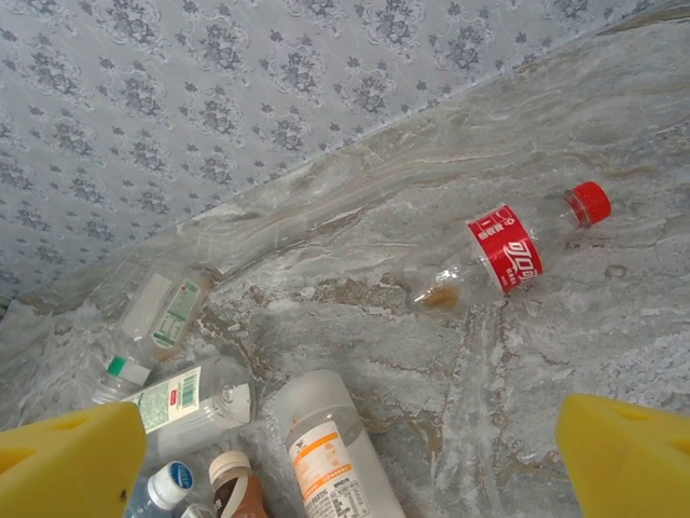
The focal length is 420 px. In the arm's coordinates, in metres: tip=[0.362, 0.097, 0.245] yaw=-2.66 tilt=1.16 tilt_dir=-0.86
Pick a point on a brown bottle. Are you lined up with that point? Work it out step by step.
Brown bottle: at (238, 499)
Spot straight below the gripper: below the image
Offset right in the image ≈ -0.188 m
Offset up in the image ≈ 0.022 m
Image right, in the arm's axes = (cos(yaw), sin(yaw)) = (cos(-2.66), sin(-2.66)) = (-0.886, -0.463)
Image up, in the arm's axes = (-sin(yaw), cos(yaw)) = (0.463, -0.886)
Move = offset right * image right + offset up * image up = -0.188 * (-0.886, -0.463) + 0.022 * (0.463, -0.886) = (0.177, 0.068) m
Goal = tip + move = (0.362, 0.097) + (0.177, 0.068) = (0.539, 0.165) m
Distance to move = sqrt(0.177^2 + 0.068^2) = 0.190 m
Lined up (within 0.02 m)? 0.190 >= 0.02, so no
